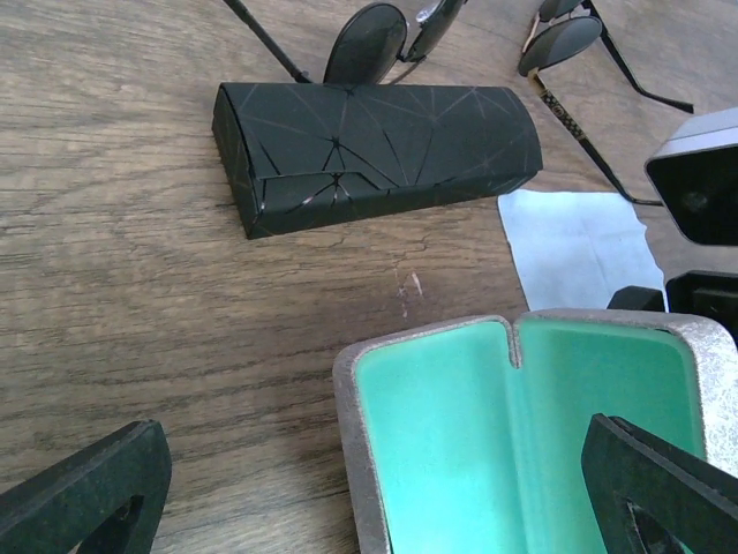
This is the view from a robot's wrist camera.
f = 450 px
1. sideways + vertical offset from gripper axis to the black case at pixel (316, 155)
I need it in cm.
left 2.3, then up 4.2
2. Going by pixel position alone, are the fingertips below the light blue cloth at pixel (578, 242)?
yes
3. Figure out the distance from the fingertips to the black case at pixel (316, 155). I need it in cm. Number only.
11.5
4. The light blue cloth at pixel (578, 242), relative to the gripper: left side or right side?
right
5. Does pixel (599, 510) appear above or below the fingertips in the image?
below
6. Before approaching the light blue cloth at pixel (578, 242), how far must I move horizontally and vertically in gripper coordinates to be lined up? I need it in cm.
right 12.9, then down 2.7
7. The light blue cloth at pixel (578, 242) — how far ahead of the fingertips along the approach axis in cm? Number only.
19.8
